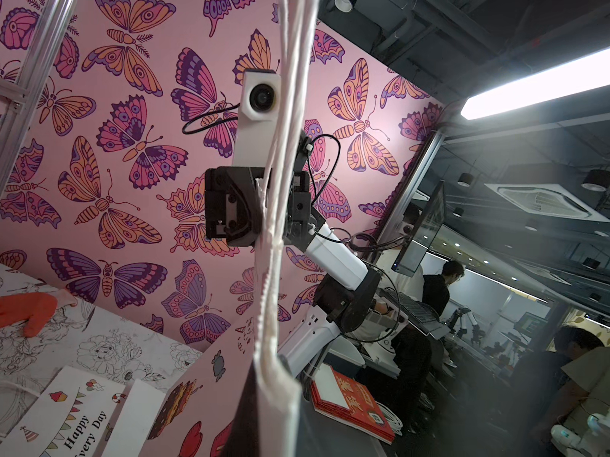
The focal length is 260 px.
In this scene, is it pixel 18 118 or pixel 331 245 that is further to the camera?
pixel 18 118

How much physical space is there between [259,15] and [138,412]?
0.894 metres

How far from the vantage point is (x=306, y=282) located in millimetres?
808

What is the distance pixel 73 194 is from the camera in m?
0.608

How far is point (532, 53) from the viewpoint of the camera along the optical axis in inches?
76.56

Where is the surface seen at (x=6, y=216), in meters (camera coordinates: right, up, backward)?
(-0.788, 0.030, -0.577)

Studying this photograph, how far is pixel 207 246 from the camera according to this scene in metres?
0.711

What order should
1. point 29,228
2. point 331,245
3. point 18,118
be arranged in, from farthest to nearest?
point 29,228, point 18,118, point 331,245

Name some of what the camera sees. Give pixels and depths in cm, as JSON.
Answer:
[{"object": "orange glove", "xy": [0, 312], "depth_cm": 45.0}]

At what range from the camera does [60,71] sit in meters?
0.560

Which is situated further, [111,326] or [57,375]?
[111,326]

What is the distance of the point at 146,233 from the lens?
666 millimetres

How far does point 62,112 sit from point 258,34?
1.769ft

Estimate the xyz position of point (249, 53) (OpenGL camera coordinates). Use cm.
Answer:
(-15.1, 43.6, -66.1)

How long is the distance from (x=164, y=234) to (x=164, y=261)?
0.074 m

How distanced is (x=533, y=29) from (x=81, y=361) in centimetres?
284.8

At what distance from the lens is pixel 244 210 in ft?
0.634

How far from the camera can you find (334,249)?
428 millimetres
